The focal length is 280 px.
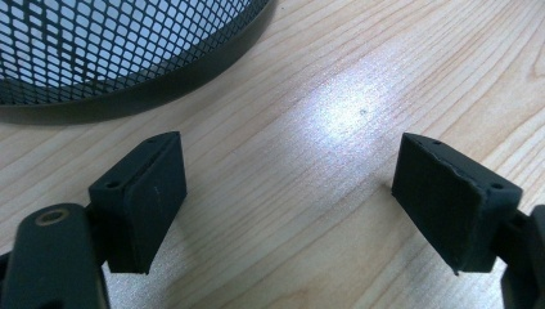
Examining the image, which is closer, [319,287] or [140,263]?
[140,263]

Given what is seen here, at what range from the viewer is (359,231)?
0.311ft

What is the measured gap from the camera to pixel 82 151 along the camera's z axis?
107 mm

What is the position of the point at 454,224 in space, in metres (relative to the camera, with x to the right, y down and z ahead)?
(0.043, 0.017, 0.066)

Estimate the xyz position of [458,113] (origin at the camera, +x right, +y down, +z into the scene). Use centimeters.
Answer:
(7.7, -1.7, 11.5)

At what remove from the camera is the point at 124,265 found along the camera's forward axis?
64 millimetres

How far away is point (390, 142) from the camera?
0.359 ft

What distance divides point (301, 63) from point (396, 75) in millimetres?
43

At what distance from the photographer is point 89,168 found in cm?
10.4

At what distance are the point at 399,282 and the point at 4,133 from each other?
0.510 ft

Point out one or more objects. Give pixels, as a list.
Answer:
- bin (117, 58)

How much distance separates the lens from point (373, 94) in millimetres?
119

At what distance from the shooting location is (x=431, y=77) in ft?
0.41

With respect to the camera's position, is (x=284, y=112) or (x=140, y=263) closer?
(x=140, y=263)

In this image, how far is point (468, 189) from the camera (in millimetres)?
62

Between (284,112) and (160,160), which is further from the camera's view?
(284,112)
